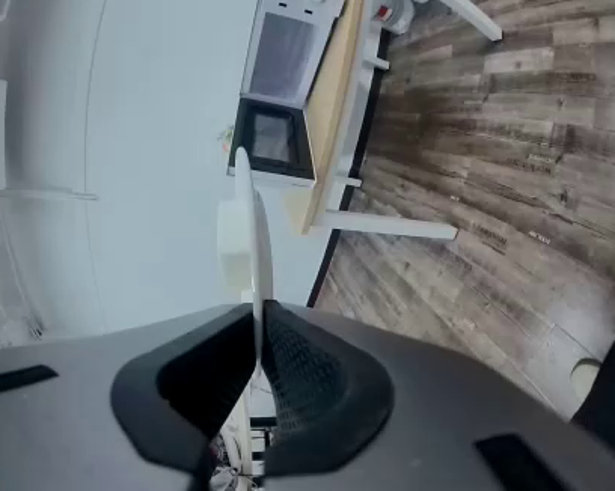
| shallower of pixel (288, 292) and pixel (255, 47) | pixel (255, 47) |
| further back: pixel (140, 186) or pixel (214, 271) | pixel (214, 271) |
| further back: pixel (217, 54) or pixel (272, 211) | pixel (272, 211) |
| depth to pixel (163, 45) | 0.92 meters |
